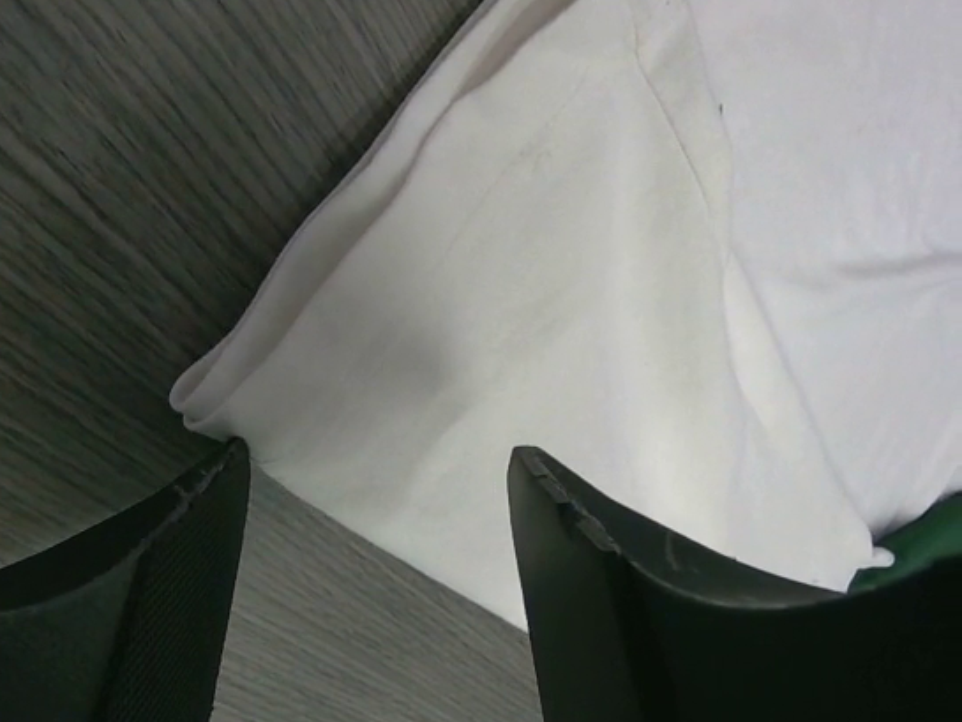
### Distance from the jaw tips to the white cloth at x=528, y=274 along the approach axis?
4.9 centimetres.

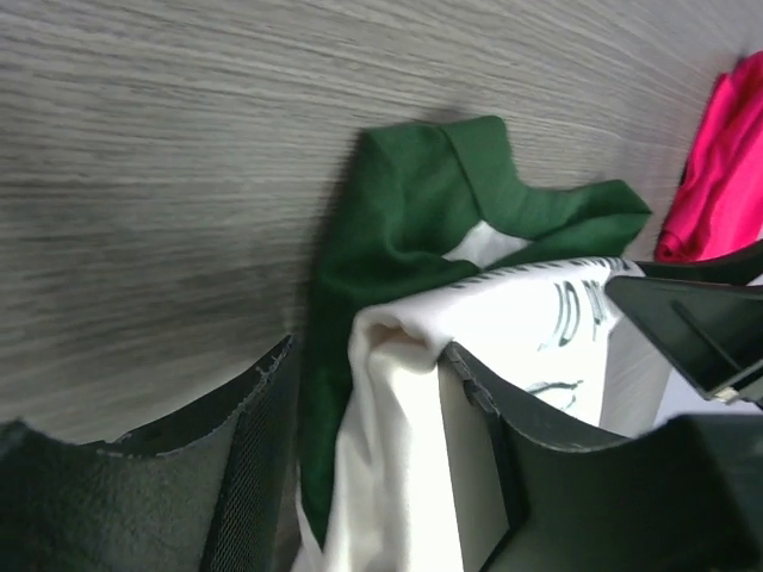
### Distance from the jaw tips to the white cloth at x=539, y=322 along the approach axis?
3.0 centimetres.

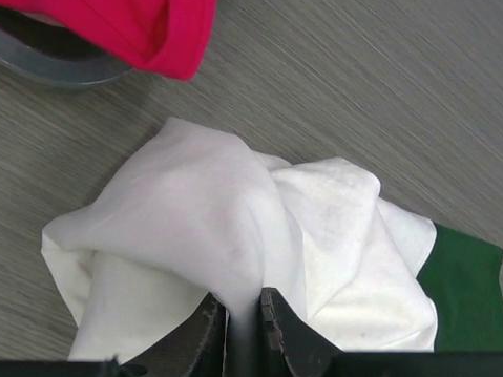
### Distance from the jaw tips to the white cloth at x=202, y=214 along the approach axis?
2.9 centimetres.

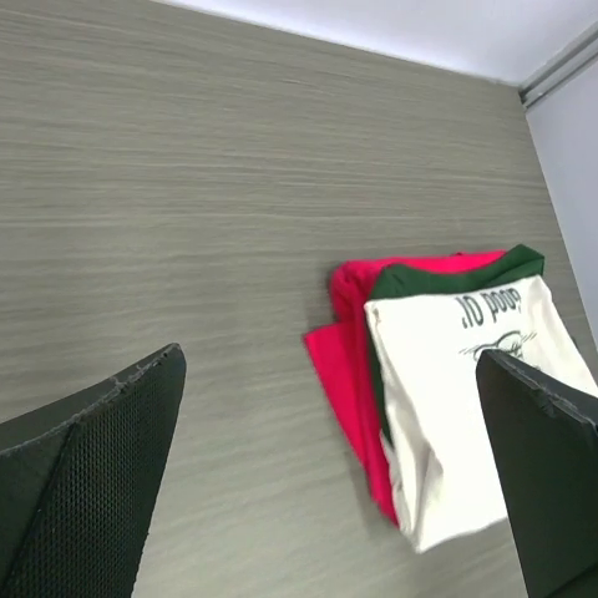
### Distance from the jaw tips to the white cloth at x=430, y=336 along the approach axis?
13.9 centimetres.

